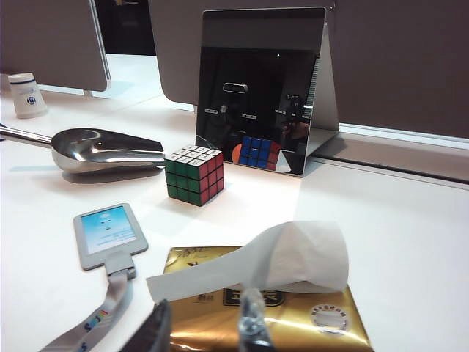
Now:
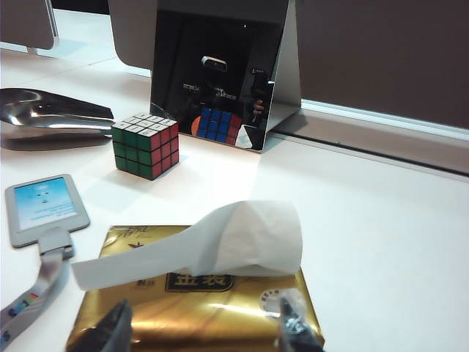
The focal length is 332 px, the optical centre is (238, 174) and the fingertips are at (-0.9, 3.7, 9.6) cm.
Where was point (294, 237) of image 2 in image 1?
[341, 255]
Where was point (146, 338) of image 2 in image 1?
[210, 346]
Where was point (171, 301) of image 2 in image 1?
[228, 314]
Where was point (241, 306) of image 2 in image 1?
[293, 319]
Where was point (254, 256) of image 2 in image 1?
[303, 273]
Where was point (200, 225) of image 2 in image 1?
[252, 244]
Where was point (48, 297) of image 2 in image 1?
[116, 314]
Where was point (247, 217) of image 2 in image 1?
[295, 236]
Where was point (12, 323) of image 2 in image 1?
[88, 336]
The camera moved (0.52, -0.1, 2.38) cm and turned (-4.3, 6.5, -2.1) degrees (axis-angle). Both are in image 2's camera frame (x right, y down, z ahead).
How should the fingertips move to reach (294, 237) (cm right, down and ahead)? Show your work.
Same point in image 1: (341, 255)
Lens distortion: small
With the camera's turn undone = (341, 255) rotated by (4.3, -6.5, 2.1) degrees = (297, 230)
Parallax in y = 230 - 237 = -7 px, too small to triangulate
Depth by eye ≈ 20.1 cm
Right of the camera = (x - centre x) × depth / focal length = (294 - 238) × 20.1 / 332 = 3.4 cm
Down from the camera = (y - centre y) × depth / focal length = (237 - 174) × 20.1 / 332 = 3.8 cm
From the fingertips = (right, down, depth) - fingertips = (3.4, 3.8, 20.1) - (-0.9, 3.7, 9.6) = (4.3, 0.1, 10.5) cm
Between the fingers? no
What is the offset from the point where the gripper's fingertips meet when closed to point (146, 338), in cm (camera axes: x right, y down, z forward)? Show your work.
Same point in image 1: (210, 346)
Lens distortion: small
With the camera's turn undone = (210, 346) rotated by (4.3, -6.5, 2.1) degrees = (167, 316)
Parallax in y = 316 - 338 = -22 px
Pixels from centre = 316 - 174 = 142 px
Depth = (focal length × move down - pixels from centre × move ahead) / parallax = (332 × (-0.1) - 142 × 2.38) / (-22) = (-33.2 - 337.96) / (-22) = -371.16 / (-22) = 16.9 cm
Right of the camera ≈ -4.6 cm
Down from the camera ≈ 8.2 cm
From the fingertips = (right, down, depth) - fingertips = (-4.6, 8.2, 16.9) - (-0.9, 3.7, 9.6) = (-3.7, 4.5, 7.3) cm
Between the fingers? no
